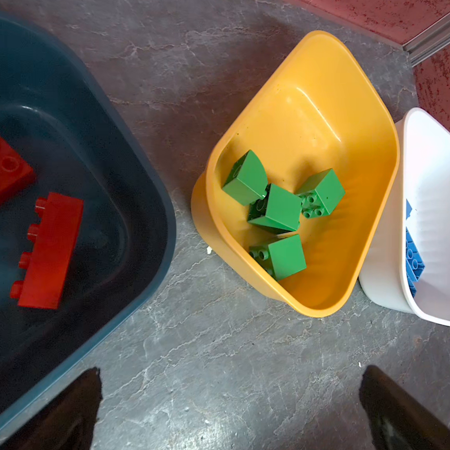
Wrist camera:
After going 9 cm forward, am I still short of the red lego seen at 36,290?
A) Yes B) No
B
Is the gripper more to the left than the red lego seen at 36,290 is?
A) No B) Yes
A
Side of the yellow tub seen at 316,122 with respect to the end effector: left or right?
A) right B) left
A
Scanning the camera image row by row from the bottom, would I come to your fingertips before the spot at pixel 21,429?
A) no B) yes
A
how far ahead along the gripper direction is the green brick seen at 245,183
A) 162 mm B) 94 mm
A
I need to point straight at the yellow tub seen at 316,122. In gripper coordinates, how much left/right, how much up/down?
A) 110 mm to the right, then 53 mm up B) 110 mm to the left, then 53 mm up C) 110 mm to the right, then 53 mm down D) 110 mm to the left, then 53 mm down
A
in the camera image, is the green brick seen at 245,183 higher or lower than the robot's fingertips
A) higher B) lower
A
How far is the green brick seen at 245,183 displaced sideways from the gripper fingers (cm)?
1.6 cm to the right
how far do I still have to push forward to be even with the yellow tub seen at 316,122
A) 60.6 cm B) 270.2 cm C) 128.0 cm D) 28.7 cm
D
